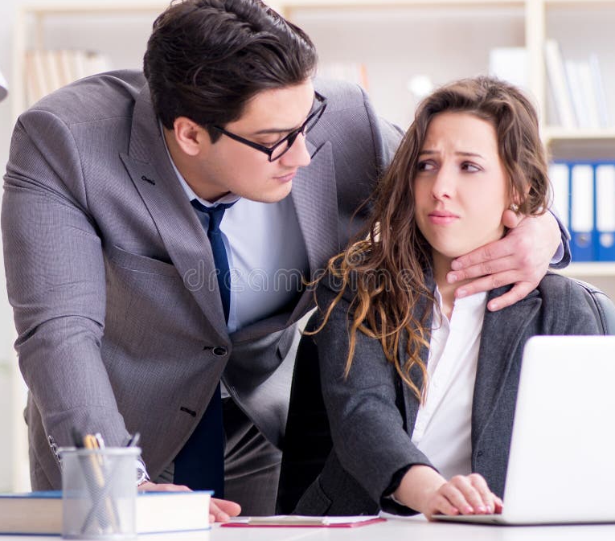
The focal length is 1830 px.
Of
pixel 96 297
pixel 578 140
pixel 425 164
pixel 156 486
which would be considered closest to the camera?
pixel 156 486

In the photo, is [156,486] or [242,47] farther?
[242,47]

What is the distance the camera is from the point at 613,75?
6567mm

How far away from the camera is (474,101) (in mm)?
3441

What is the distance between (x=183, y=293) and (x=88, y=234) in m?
0.33

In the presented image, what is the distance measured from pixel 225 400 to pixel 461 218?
791 millimetres

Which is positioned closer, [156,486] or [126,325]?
[156,486]

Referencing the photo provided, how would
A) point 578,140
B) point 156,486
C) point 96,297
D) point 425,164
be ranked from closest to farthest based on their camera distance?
1. point 156,486
2. point 96,297
3. point 425,164
4. point 578,140

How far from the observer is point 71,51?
6571mm

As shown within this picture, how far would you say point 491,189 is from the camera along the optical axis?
332cm

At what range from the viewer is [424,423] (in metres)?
3.12

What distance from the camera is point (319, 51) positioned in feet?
22.4

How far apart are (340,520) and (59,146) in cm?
109

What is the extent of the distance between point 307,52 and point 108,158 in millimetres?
383

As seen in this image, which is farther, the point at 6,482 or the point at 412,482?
the point at 6,482

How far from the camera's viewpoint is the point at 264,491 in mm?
4054

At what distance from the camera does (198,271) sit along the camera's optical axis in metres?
3.20

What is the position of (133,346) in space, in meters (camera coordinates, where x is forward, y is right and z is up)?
(3.37, -0.32, -0.14)

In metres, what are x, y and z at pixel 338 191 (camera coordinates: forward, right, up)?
(3.57, 0.06, 0.15)

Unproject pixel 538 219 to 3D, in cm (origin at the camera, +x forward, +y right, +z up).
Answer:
(340, 43, 10)

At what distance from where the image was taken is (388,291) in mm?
3331

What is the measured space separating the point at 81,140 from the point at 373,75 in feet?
12.5

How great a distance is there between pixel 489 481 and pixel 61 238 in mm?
781
